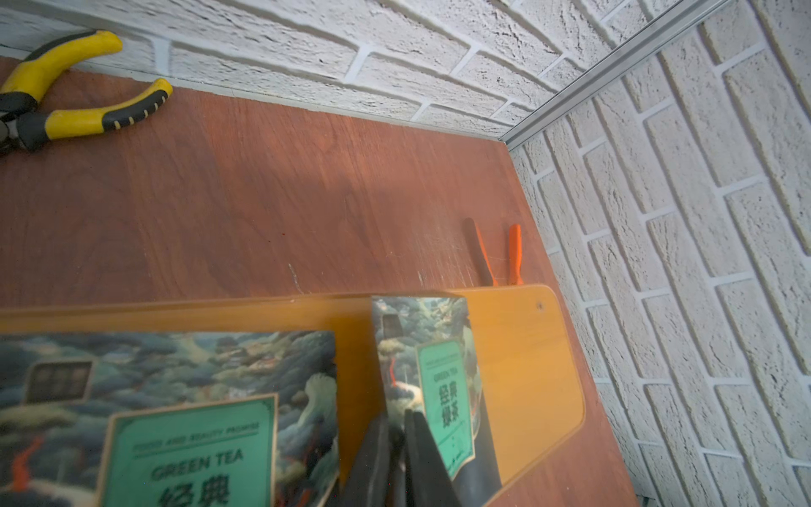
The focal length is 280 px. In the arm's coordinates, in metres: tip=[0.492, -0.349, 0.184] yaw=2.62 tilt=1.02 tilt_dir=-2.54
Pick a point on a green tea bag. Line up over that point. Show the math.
Green tea bag: pixel (432, 377)
Where the gripper would land: (370, 418)
Offset right in the image ~ 0.013 m
Offset up in the image ~ 0.013 m
Image right, in the arm's axes = (cos(yaw), sin(yaw)) = (cos(2.62), sin(2.62)) = (-0.867, 0.498)
Image up, in the arm's axes = (-sin(yaw), cos(yaw)) = (-0.498, -0.867)
Move = offset right * image right + offset up * image up = 0.013 * (-0.867, 0.498) + 0.013 * (-0.498, -0.867) = (-0.018, -0.005) m
Target = tip + move = (0.492, -0.349) + (-0.018, -0.005) = (0.474, -0.354) m
Distance to move = sqrt((-0.018)**2 + (-0.005)**2) = 0.019 m
Lined up before the move (within 0.02 m)? 0.019 < 0.02, so yes
